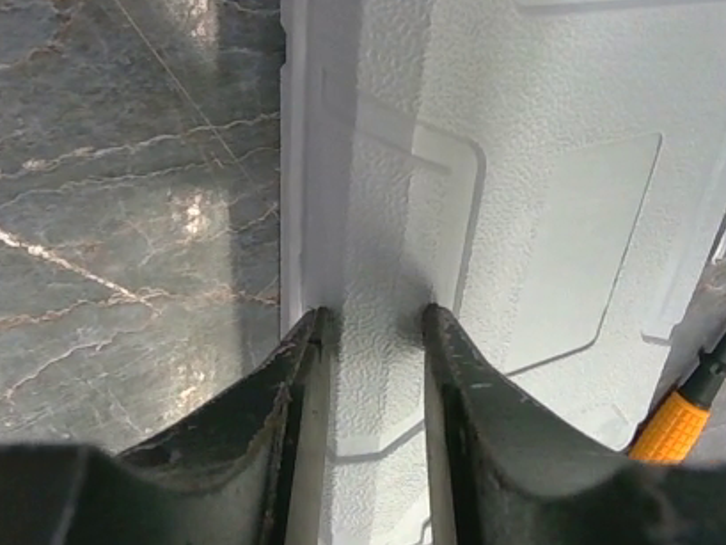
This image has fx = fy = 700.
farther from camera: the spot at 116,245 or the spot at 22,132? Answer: The spot at 116,245.
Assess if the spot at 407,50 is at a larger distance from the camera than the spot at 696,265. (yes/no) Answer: No.
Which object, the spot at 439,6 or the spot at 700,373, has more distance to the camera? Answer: The spot at 700,373.
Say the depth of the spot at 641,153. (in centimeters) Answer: 14.9cm.
